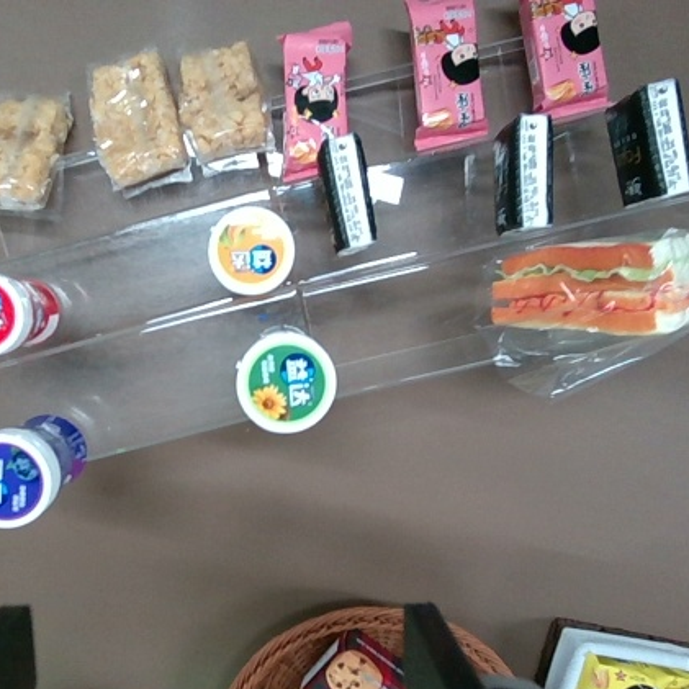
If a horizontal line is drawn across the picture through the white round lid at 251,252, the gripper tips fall below it.
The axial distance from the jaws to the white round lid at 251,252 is 10.2in.
